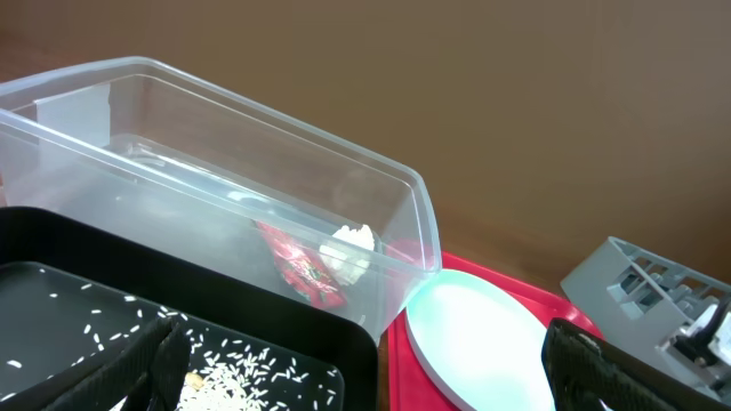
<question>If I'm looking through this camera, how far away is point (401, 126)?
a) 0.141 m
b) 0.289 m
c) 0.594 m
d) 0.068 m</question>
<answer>c) 0.594 m</answer>
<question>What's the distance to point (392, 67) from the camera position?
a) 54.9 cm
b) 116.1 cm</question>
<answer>a) 54.9 cm</answer>
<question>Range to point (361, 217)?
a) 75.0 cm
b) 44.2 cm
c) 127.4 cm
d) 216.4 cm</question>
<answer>b) 44.2 cm</answer>
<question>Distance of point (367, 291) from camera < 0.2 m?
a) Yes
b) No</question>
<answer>b) No</answer>
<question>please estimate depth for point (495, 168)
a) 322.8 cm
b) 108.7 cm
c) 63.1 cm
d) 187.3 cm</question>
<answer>c) 63.1 cm</answer>
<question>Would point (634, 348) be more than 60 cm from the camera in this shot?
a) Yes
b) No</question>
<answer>b) No</answer>
